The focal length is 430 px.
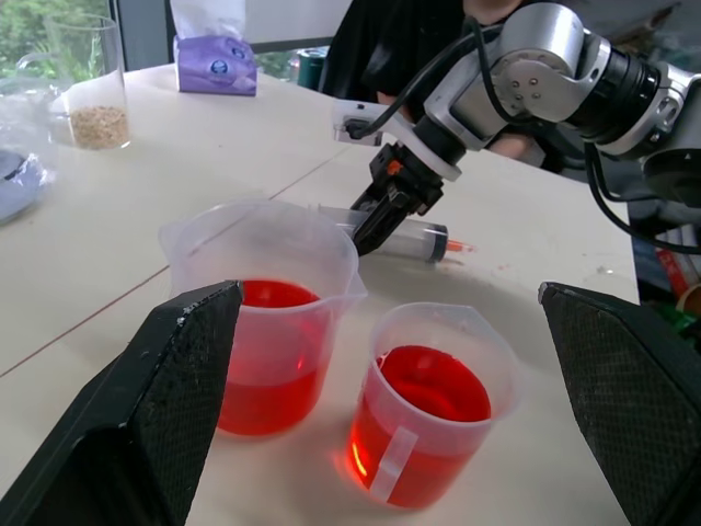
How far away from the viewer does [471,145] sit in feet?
1.091

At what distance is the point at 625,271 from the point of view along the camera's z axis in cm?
47.1

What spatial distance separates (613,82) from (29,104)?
49.4cm

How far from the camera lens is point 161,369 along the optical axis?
63mm

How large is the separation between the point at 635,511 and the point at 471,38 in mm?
305

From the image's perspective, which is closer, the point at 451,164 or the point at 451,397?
the point at 451,397

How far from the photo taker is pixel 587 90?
28.2 cm

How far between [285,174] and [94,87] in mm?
218

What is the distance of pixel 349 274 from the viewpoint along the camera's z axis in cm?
24.0

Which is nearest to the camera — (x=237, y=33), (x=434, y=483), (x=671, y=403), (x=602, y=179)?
(x=671, y=403)

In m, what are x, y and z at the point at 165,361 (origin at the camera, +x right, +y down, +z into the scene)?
(-0.028, 0.014, 0.064)

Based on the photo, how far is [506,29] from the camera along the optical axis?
0.291 metres

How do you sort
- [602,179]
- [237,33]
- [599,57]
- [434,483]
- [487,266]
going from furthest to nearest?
[237,33], [487,266], [602,179], [599,57], [434,483]

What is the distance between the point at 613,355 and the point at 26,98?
51.0 centimetres

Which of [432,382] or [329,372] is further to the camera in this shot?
[329,372]

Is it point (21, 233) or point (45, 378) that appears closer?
point (45, 378)

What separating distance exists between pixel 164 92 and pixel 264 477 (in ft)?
1.976

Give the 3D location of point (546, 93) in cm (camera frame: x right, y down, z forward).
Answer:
(13.0, -11.5, 28.9)

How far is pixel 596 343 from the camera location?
7.9 cm

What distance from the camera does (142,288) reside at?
0.327 metres

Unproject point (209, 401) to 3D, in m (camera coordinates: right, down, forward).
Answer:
(-0.026, 0.025, 0.079)

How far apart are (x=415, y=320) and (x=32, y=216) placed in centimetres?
34.8

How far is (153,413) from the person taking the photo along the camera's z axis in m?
0.060
